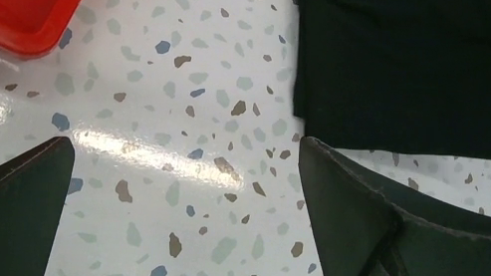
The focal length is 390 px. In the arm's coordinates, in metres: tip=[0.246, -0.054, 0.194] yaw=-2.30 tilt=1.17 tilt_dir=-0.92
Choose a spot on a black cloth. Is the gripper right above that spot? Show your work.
Black cloth: pixel (408, 64)
Going straight down, the gripper lands at: (98, 173)
Gap right in the image ≈ 0.330 m
Gap up in the image ≈ 0.126 m
Image right, in the arm's axes = (cos(yaw), sin(yaw)) = (cos(-2.30), sin(-2.30)) = (-0.666, -0.746)
Image up, in the arm's axes = (-sin(yaw), cos(yaw)) = (0.746, -0.666)
Move = gap right · image right + gap up · image up = 0.330 · (-0.666, -0.746) + 0.126 · (0.746, -0.666) = (-0.126, -0.330) m
New position = tip + move = (0.246, -0.054) + (-0.126, -0.330) = (0.120, -0.384) m
Distance to move = √((-0.126)² + (-0.330)²) = 0.353 m
Lined up (within 0.02 m)? 0.353 ≥ 0.02, so no
